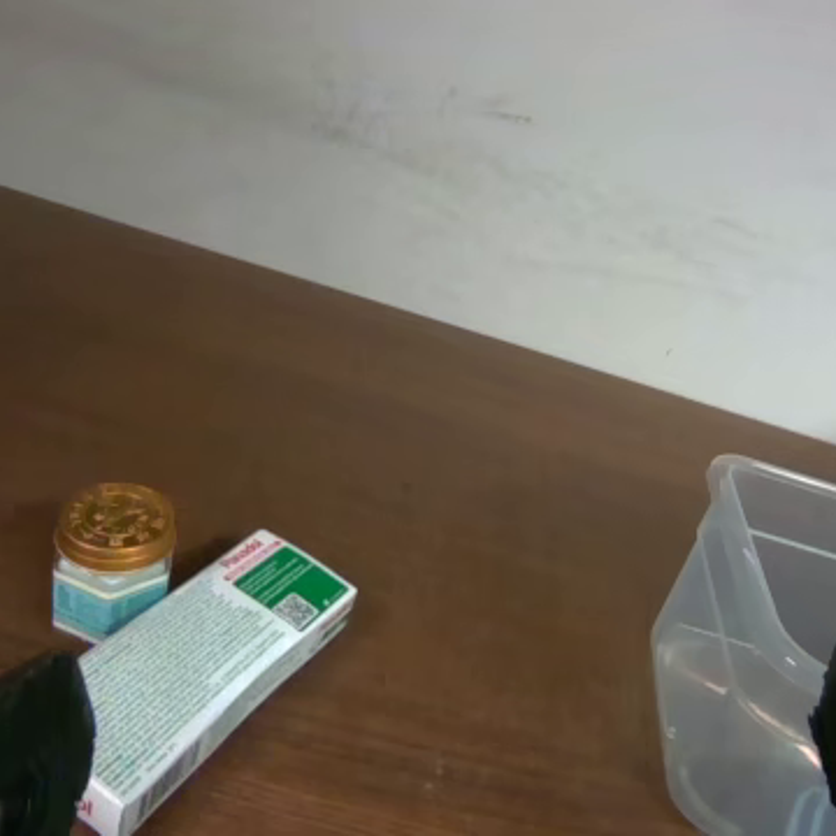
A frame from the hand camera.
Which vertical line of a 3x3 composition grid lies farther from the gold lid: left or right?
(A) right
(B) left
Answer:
A
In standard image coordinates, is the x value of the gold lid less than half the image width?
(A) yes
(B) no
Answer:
A
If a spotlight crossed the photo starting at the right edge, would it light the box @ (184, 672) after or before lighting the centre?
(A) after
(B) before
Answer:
A
